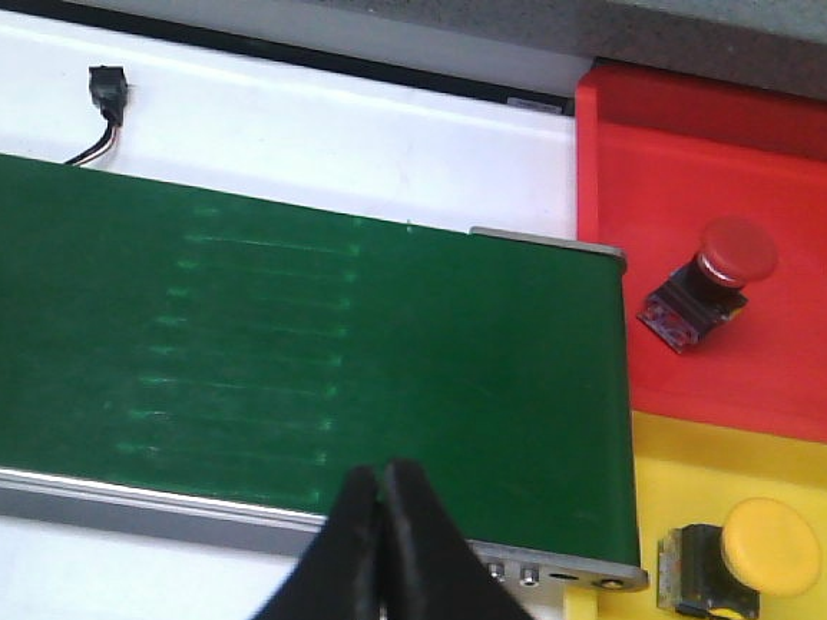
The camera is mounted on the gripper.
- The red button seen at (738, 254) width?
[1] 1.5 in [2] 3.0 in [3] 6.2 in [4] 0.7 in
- [1]
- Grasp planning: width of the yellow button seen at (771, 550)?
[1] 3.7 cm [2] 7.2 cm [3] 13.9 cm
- [1]
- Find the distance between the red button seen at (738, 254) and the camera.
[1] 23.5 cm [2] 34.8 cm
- [2]
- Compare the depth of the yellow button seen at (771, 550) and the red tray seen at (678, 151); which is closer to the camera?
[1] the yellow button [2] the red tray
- [1]
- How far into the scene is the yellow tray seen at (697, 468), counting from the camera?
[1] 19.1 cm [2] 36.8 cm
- [2]
